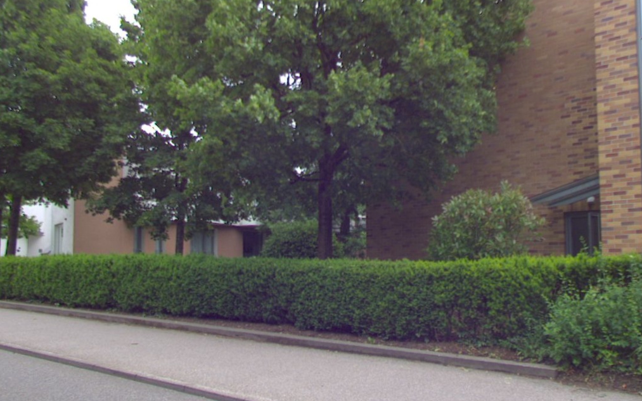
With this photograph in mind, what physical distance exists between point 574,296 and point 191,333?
673cm

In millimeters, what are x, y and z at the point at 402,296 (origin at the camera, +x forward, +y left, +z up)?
(9433, -1216, -1402)

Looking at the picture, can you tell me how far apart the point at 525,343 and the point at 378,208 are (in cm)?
924

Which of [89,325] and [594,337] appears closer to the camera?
[594,337]

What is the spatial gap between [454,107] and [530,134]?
493cm

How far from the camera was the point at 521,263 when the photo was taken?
8.45 meters

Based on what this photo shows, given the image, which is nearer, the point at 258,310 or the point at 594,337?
the point at 594,337

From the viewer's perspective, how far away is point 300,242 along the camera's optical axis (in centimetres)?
1970

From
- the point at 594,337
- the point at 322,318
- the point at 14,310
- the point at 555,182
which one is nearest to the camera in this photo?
the point at 594,337

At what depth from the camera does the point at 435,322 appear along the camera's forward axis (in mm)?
9105

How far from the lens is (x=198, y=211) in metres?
21.9

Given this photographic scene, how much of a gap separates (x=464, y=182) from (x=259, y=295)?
7.46 metres

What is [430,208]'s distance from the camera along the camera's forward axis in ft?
57.0

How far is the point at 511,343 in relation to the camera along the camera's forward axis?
28.3ft

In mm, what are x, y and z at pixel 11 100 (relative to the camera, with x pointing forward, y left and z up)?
(20432, 10082, 3157)

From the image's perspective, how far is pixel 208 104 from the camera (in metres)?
10.9

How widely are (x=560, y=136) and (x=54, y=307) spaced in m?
13.2

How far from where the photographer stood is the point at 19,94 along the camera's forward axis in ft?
67.9

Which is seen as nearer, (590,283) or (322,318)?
(590,283)

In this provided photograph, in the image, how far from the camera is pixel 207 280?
39.8ft

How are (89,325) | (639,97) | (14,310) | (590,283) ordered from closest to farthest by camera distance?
(590,283), (639,97), (89,325), (14,310)

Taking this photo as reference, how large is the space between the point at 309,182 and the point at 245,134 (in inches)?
120

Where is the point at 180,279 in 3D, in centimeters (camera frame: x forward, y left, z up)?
(1264, 283, -155)
